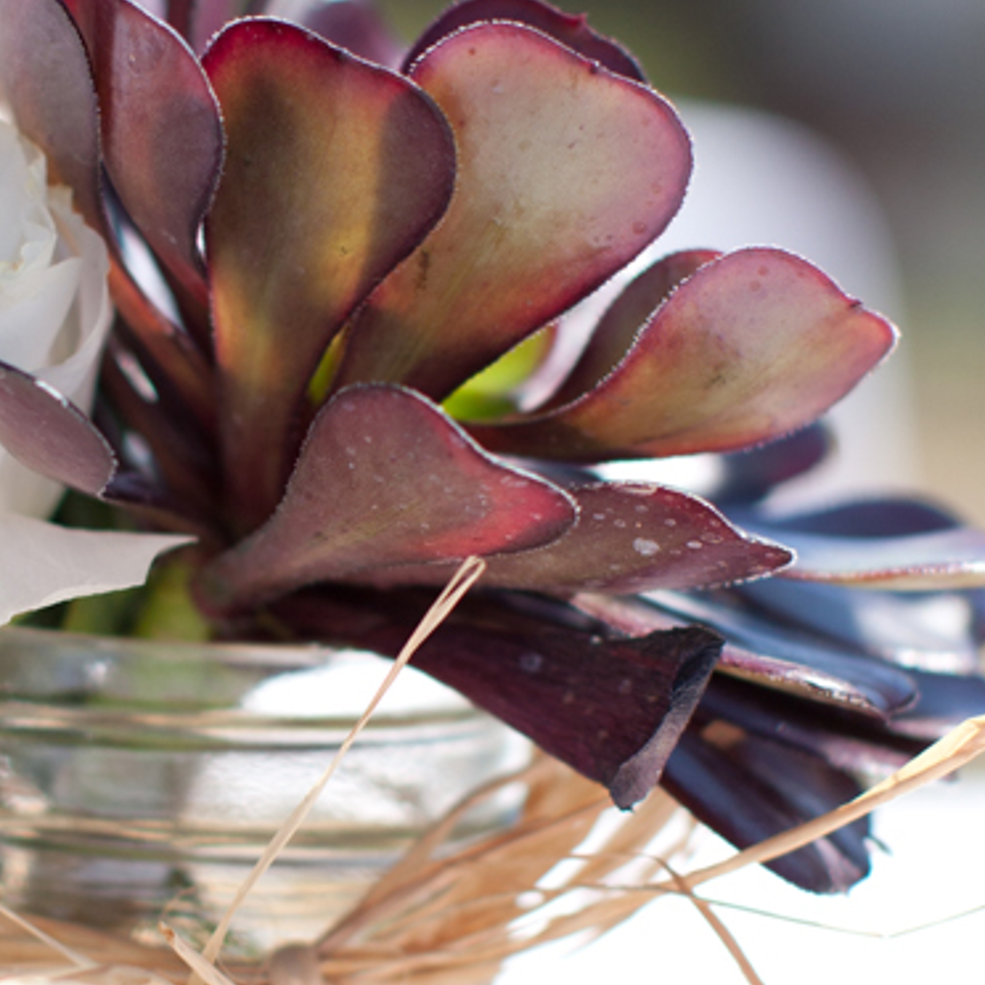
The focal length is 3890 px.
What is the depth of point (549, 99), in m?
0.405
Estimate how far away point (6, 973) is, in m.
0.442
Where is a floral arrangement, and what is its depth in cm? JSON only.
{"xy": [191, 329], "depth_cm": 43.4}
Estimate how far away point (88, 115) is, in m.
0.415
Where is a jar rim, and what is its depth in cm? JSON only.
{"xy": [149, 681], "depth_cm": 44.7}
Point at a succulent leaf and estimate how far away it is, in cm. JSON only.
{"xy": [305, 223], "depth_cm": 40.5}
